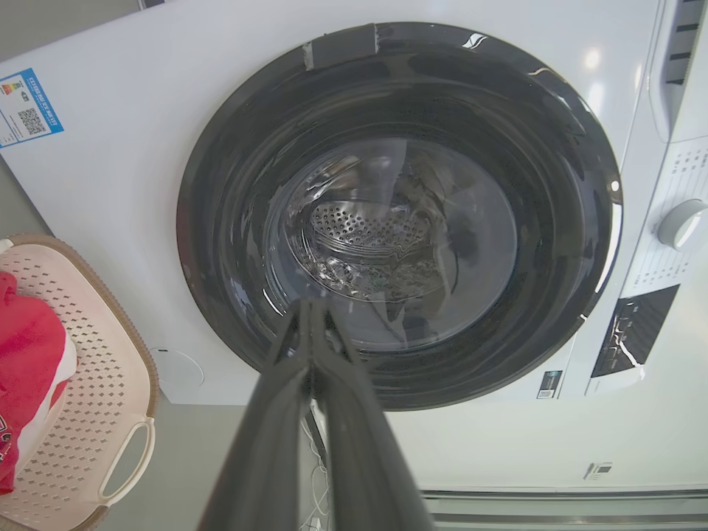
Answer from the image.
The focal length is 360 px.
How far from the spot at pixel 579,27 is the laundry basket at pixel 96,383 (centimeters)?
70 centimeters.
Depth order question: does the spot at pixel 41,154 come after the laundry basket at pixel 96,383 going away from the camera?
No.
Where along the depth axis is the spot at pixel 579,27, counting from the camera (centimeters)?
30 centimeters.
